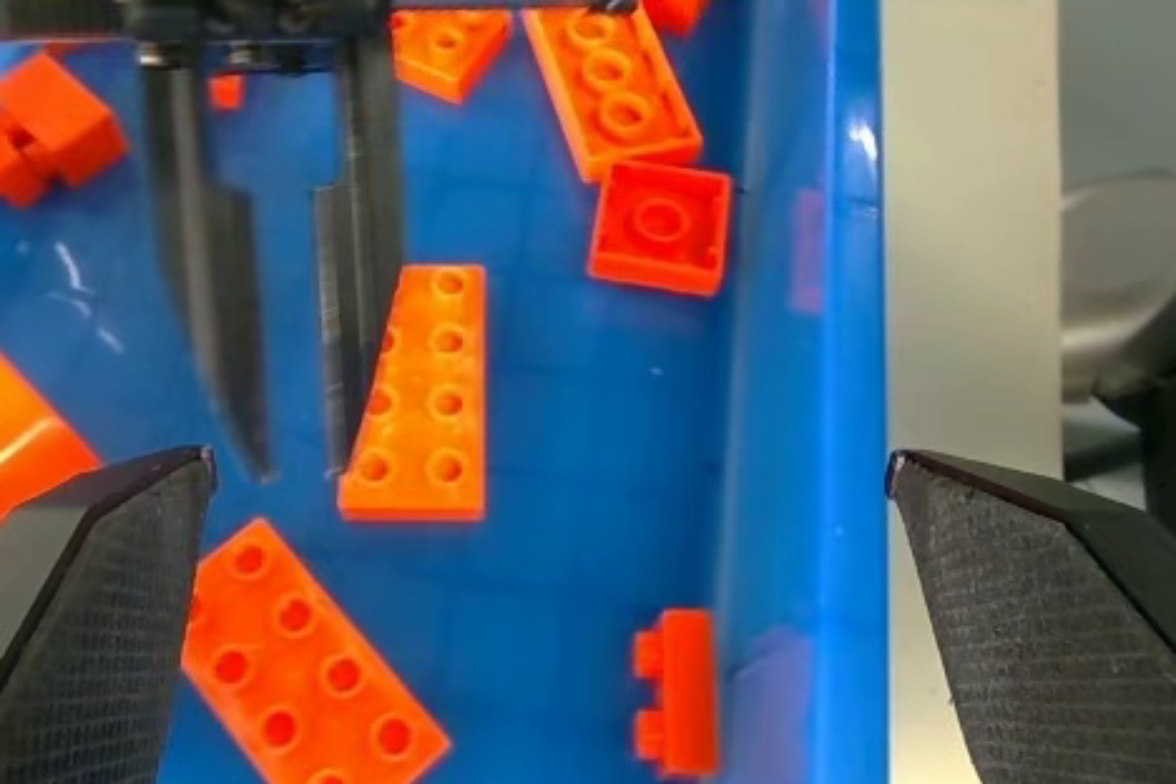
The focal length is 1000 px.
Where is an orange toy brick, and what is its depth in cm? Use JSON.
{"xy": [287, 672], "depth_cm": 18.8}
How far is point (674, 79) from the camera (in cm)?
24.7
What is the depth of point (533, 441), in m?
0.221
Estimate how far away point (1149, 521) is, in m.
0.073
